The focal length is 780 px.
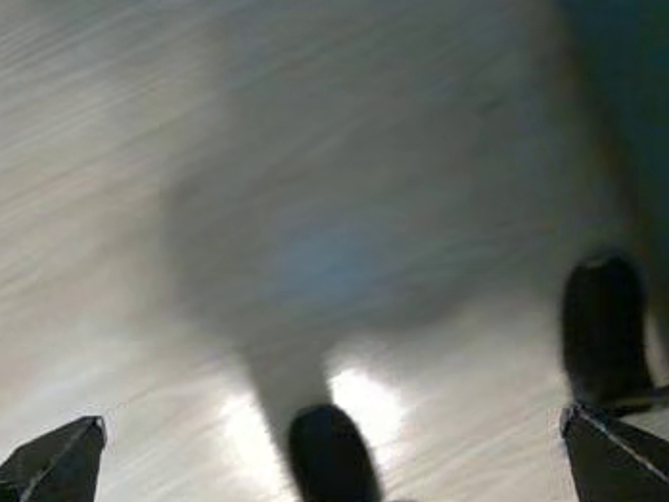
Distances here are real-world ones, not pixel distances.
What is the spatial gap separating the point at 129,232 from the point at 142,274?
0.117 feet

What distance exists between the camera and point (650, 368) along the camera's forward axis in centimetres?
67.2

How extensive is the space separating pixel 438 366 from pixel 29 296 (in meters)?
0.34

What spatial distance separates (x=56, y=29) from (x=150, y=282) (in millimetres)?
214

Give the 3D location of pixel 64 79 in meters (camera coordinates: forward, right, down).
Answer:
(0.621, -0.217, -0.137)

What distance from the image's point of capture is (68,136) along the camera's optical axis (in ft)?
2.04

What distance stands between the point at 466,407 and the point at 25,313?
0.37 metres

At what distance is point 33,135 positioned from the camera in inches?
24.41

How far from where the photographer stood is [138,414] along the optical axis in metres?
0.62

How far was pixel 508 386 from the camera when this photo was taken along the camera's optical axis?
25.51 inches

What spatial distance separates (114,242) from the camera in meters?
0.62

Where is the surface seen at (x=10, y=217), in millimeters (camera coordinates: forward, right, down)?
(617, -263, -28)

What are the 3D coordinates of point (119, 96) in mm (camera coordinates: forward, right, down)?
(623, -172, -123)

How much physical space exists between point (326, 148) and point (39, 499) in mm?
577

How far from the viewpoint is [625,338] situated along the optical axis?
0.65 m

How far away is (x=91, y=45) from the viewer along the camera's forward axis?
0.62 m

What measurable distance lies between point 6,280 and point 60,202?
77 mm

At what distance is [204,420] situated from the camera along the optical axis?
0.63m
